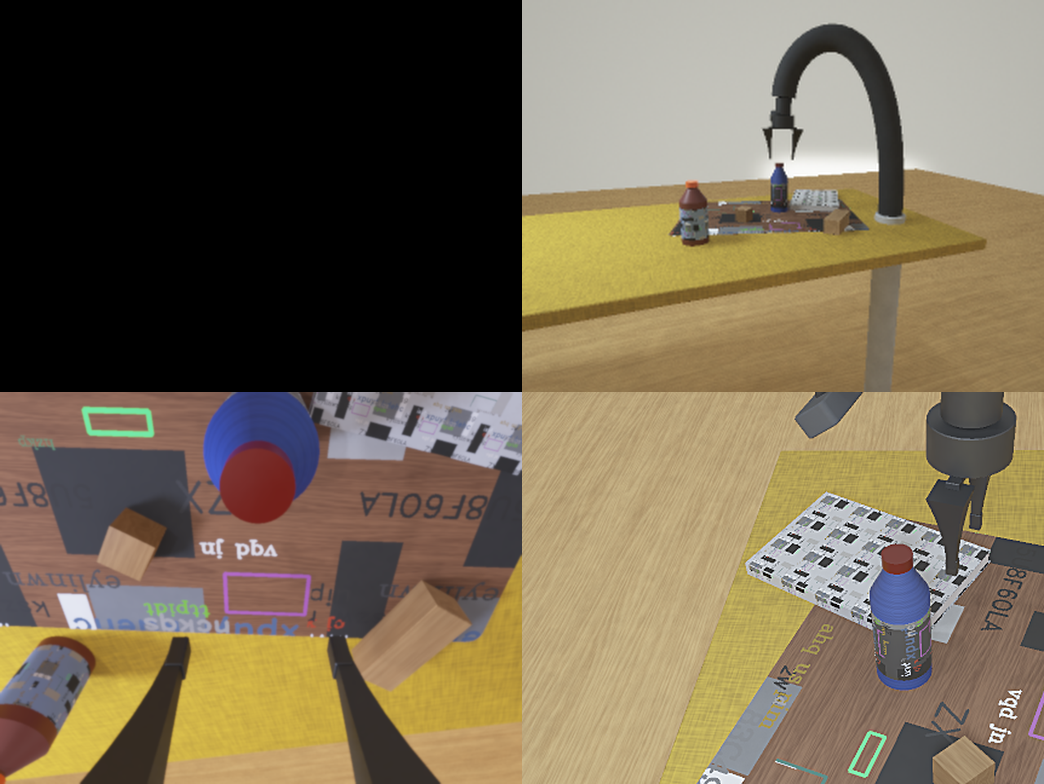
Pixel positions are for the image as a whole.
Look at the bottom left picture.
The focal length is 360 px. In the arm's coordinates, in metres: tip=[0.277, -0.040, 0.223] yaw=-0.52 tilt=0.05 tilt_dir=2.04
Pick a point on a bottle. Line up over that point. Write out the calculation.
Bottle: pixel (261, 463)
Where the gripper would land: (266, 497)
Gap right in the image ≈ 0.001 m
Gap up in the image ≈ 0.073 m
Image right, in the arm's axes = (cos(yaw), sin(yaw)) = (cos(-0.52), sin(-0.52)) = (0.868, -0.497)
Image up, in the arm's axes = (-sin(yaw), cos(yaw)) = (0.497, 0.868)
Move = gap right × image right + gap up × image up = 0.001 × (0.868, -0.497) + 0.073 × (0.497, 0.868) = (0.037, 0.063) m
Target = tip + move = (0.277, -0.040) + (0.037, 0.063) = (0.314, 0.023) m
Length of the move = √(0.037² + 0.063²) = 0.073 m
Already lined up (within 0.02 m)? 0.073 ≥ 0.02, so no
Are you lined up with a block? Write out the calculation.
Block: pixel (130, 544)
Where the gripper would land: (266, 497)
Gap right in the image ≈ -0.112 m
Gap up in the image ≈ -0.027 m
Image right, in the arm's axes = (cos(yaw), sin(yaw)) = (cos(-0.52), sin(-0.52)) = (0.868, -0.497)
Image up, in the arm's axes = (-sin(yaw), cos(yaw)) = (0.497, 0.868)
Move = gap right × image right + gap up × image up = -0.112 × (0.868, -0.497) + (-0.027) × (0.497, 0.868) = (-0.111, 0.032) m
Target = tip + move = (0.277, -0.040) + (-0.111, 0.032) = (0.166, -0.008) m
Length of the move = √((-0.111)² + 0.032²) = 0.116 m
Lined up (within 0.02 m)? 0.116 ≥ 0.02, so no
